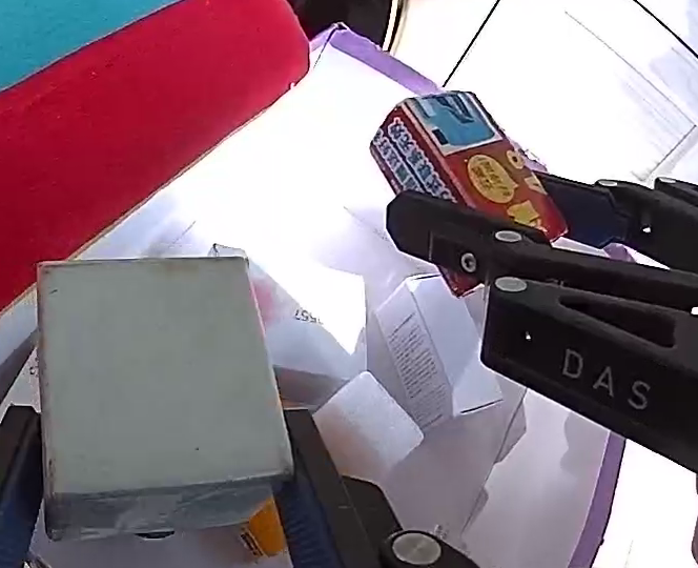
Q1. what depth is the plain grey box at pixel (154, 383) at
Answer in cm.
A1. It's 10.0 centimeters away.

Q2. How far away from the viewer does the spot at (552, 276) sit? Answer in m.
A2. The depth is 0.138 meters.

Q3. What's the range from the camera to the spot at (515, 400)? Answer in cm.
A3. The camera is 39.0 centimeters from the spot at (515, 400).

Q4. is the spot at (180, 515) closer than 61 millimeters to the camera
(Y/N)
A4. N

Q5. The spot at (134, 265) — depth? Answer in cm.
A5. Approximately 10.8 centimeters.

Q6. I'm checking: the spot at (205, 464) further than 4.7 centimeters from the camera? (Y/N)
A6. Y

